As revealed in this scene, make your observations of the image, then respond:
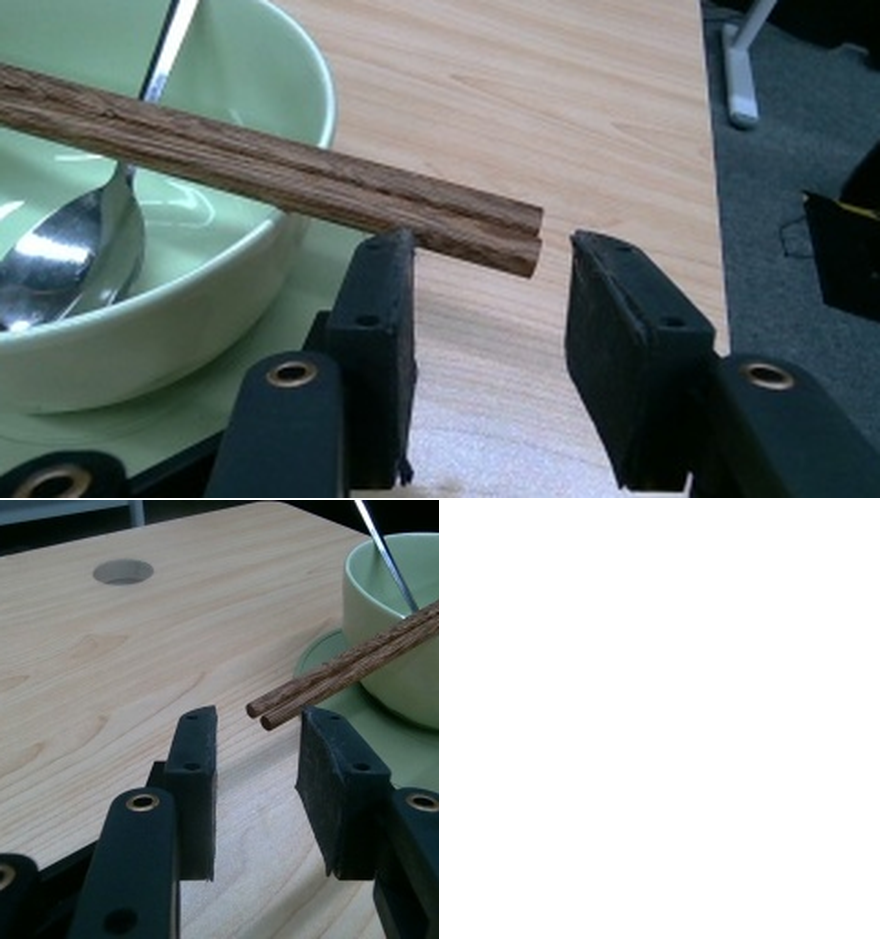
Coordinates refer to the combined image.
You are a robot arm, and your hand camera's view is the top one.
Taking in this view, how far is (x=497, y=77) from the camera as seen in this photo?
0.273 metres

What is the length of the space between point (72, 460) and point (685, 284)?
0.195 metres

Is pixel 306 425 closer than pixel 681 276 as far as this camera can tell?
Yes

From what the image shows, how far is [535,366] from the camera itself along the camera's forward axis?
0.178 meters

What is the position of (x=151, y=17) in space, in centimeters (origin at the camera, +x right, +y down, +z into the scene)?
(-8.0, -6.4, 16.6)

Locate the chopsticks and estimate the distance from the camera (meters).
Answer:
(205, 140), 0.098 meters

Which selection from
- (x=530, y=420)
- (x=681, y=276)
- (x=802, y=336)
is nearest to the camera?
(x=530, y=420)

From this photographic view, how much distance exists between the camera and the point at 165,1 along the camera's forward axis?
16.3cm

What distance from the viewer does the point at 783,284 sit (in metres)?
1.107

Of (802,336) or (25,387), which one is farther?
(802,336)

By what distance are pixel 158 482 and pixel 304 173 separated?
0.168 ft

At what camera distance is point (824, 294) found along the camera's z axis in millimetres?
1093

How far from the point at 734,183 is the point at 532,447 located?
4.236 feet

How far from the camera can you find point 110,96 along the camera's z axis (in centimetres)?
9.9

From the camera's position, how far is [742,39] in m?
1.580

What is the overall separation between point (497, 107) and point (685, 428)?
0.664 ft

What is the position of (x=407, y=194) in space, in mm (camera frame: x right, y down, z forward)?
(-5, -9, 96)

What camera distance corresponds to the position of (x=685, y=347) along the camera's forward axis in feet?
0.233
